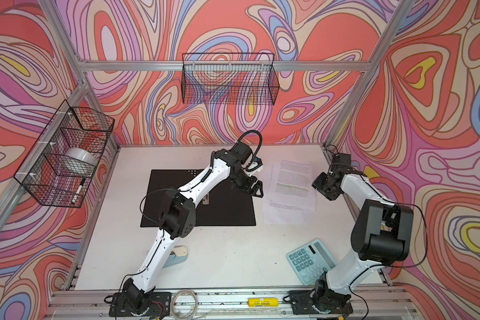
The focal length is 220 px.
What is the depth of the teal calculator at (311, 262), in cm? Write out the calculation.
Endpoints: (295, 271), (327, 252)
Real size ≈ 13.9 cm
Size in the image = √((327 - 295)² + (271 - 252)²) = 37 px
Depth = focal length · real size / size in the image = 220 · 13.9 / 37 = 82.6 cm
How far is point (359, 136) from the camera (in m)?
1.038
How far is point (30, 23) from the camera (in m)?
0.702
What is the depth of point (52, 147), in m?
0.732
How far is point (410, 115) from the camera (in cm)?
75.4
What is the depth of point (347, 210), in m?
0.992
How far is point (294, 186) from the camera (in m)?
1.064
